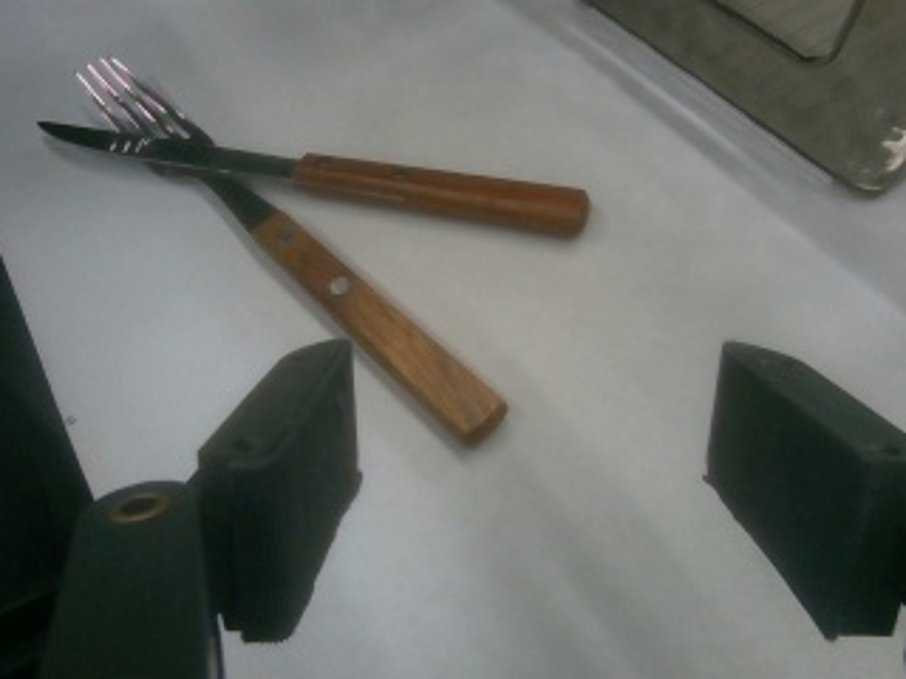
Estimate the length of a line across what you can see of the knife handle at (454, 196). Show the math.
Actual size ≈ 9.7 cm
Edges: (295, 173), (586, 215)
Apparent size = sqrt((586 - 295)^2 + (215 - 173)^2) = 294 px
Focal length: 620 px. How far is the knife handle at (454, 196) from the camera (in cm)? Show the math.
Distance from the camera = focal length * actual size / apparent size = 620 * 9.7 / 294 = 20.5 cm
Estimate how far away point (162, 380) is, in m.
0.181
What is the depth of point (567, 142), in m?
0.219
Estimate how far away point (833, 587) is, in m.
0.072
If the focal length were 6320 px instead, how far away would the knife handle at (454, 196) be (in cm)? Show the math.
Distance from the camera = focal length * actual size / apparent size = 6320 * 9.7 / 294 = 208.5 cm
